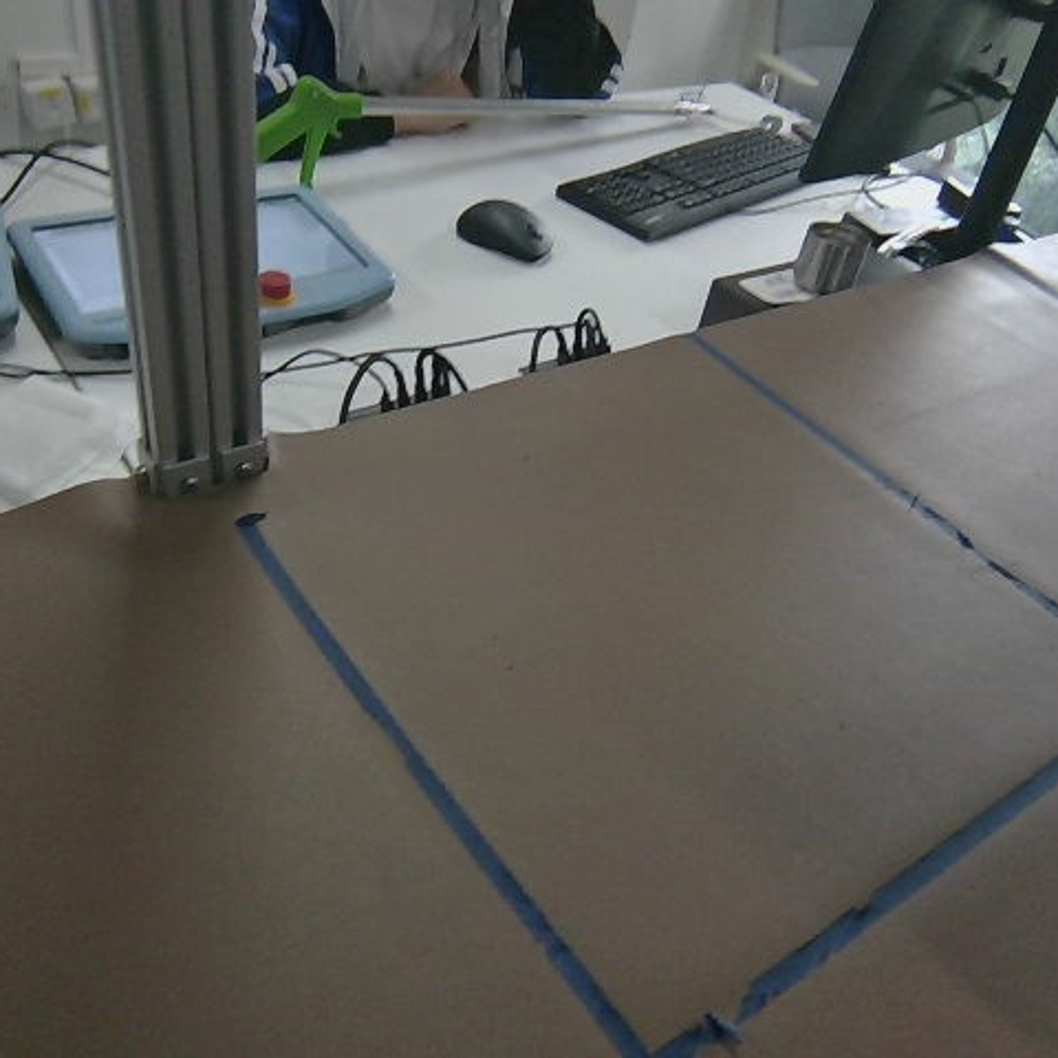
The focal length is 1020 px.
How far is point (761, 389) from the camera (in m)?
0.634
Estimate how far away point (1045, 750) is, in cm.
51.2
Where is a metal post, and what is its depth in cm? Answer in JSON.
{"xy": [181, 241], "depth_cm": 43.3}
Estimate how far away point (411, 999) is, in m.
0.385
